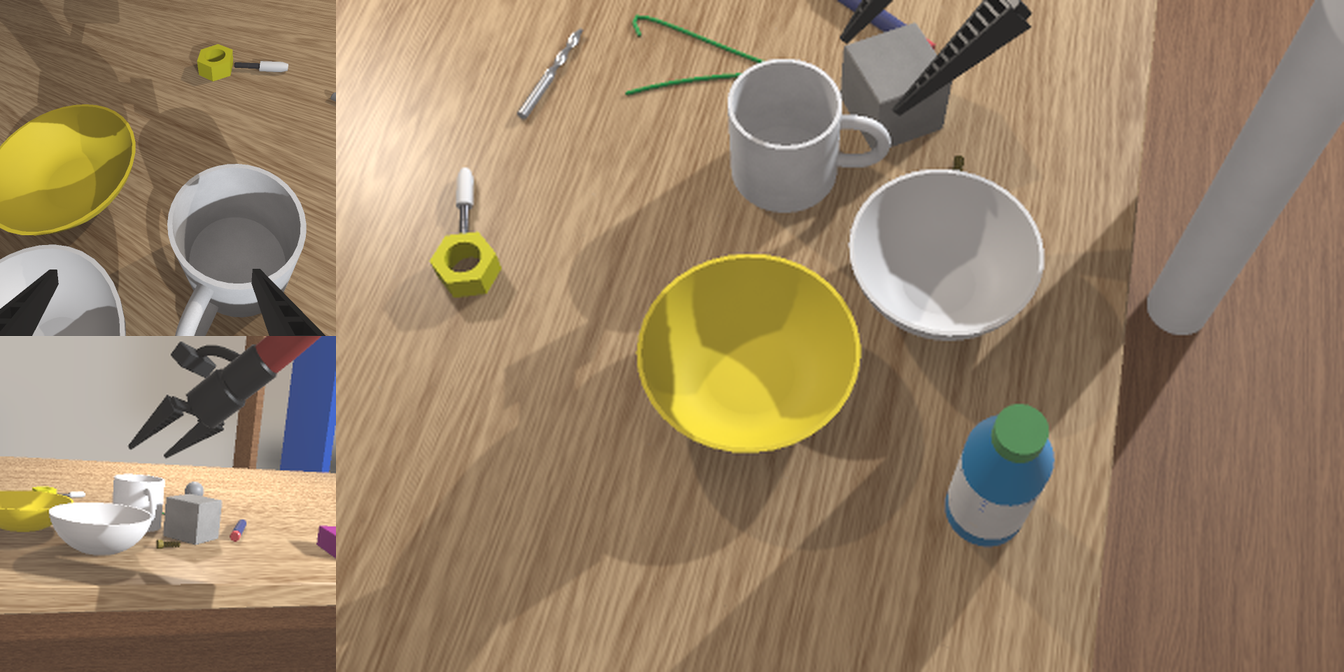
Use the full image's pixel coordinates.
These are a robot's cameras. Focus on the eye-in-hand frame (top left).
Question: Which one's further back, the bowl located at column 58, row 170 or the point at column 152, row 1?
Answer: I think the point at column 152, row 1.

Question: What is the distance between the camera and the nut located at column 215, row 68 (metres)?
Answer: It's 0.351 metres away.

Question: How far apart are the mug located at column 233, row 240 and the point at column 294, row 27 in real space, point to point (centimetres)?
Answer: It's about 30.6 centimetres.

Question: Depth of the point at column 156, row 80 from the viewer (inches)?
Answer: Around 15.2 inches.

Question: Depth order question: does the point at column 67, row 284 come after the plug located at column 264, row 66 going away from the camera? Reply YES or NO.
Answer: NO

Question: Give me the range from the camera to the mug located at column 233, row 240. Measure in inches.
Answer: 9.6 inches, roughly.

